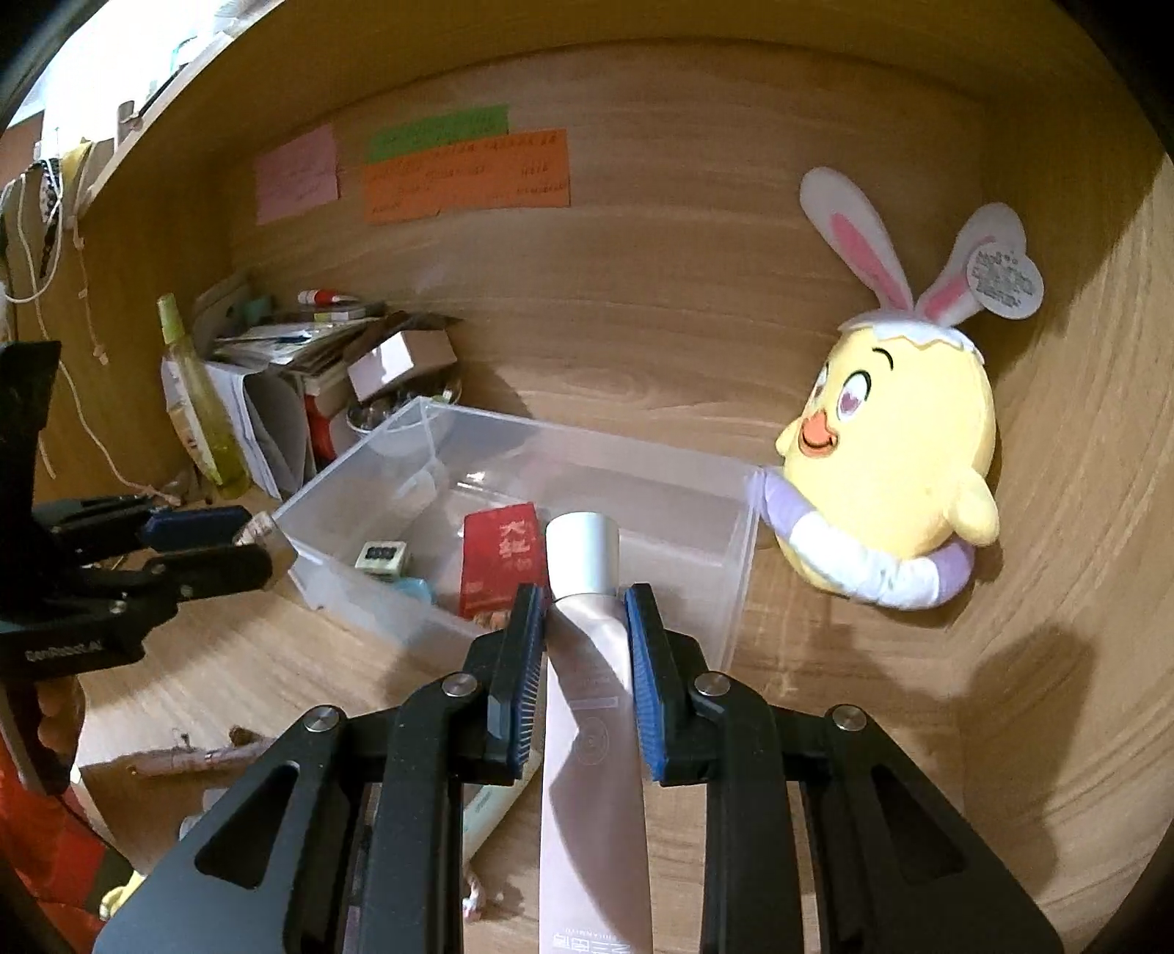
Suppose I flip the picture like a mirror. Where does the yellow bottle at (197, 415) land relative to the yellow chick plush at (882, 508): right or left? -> right
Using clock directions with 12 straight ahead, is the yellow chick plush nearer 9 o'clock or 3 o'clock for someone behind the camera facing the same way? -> 3 o'clock
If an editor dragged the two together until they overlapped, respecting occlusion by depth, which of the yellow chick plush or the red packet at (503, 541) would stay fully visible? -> the yellow chick plush
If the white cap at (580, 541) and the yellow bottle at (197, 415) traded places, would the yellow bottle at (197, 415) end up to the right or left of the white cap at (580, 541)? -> right
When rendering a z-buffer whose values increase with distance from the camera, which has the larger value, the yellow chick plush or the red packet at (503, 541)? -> the red packet
